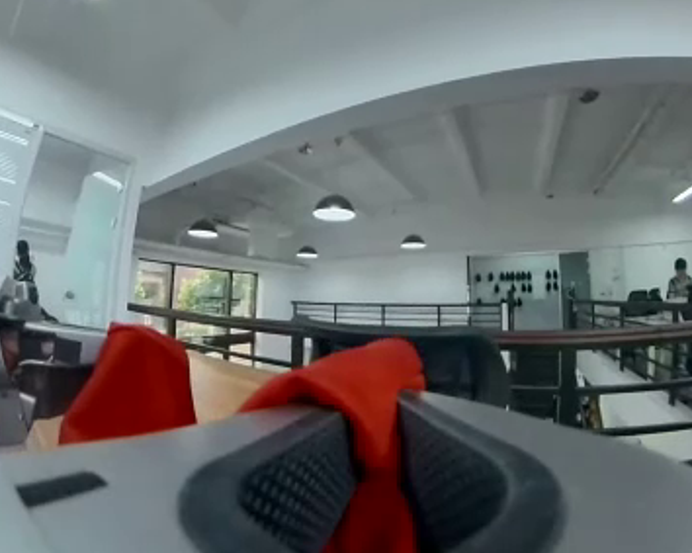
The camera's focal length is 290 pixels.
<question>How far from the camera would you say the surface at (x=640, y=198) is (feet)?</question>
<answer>14</answer>
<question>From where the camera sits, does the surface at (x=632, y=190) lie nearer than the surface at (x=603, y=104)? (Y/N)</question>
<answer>N</answer>
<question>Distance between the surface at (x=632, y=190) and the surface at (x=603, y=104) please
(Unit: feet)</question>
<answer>10</answer>
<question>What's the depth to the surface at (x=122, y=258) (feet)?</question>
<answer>9</answer>
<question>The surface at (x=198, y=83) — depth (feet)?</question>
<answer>9</answer>
